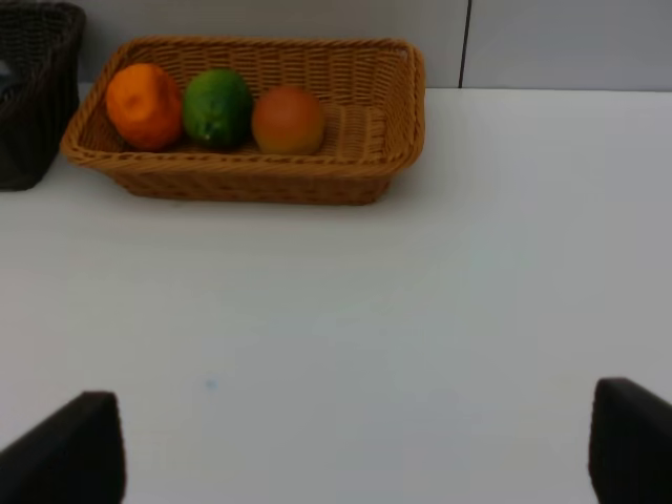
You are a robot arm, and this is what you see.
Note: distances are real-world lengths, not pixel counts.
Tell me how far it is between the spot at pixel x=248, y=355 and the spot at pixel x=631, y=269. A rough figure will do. 12 inches
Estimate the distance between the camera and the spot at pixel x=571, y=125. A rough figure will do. 24 inches
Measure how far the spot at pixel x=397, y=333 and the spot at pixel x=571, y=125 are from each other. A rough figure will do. 12 inches
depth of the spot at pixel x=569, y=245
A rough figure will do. 20 inches
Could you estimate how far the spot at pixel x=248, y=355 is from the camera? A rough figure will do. 18 inches
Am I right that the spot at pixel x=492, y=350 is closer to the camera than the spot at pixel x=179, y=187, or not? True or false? true
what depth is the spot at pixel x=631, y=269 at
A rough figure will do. 19 inches
